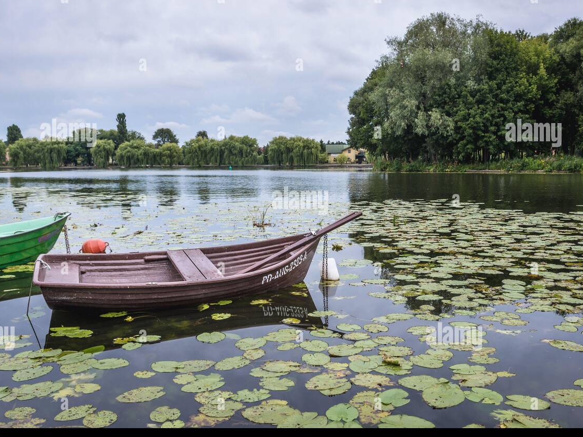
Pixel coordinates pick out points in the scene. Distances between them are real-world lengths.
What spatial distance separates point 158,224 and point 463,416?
10678 millimetres

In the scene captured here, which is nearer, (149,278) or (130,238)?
(149,278)

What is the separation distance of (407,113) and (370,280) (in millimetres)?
36160

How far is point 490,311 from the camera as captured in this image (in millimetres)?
5235

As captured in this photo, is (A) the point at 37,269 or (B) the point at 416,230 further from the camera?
(B) the point at 416,230

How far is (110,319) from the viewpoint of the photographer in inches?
207

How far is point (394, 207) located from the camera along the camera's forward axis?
52.6 ft

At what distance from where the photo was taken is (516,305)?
5.43 metres

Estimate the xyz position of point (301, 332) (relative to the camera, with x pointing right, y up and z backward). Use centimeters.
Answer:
(11, -120, -477)

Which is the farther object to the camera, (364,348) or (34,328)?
(34,328)

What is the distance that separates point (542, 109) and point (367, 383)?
4620 cm

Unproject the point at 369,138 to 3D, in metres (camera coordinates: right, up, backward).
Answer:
(9.29, 9.49, -53.91)

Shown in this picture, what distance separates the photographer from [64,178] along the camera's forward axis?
47.8 metres

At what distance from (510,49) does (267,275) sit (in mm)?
44677

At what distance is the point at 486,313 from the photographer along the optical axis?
203 inches

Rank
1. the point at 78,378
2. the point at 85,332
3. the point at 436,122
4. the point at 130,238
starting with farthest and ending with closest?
the point at 436,122, the point at 130,238, the point at 85,332, the point at 78,378

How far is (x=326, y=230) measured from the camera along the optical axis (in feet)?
20.1

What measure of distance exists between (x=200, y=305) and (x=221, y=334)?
1.04m

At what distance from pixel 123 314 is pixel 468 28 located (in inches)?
1725

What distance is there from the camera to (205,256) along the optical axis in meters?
6.58

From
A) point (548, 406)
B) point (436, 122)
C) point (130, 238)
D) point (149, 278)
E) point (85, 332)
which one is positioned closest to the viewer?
point (548, 406)

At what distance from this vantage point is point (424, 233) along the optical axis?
1049 cm

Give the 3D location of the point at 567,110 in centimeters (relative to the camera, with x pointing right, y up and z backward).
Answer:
(2603, 1022, -4263)
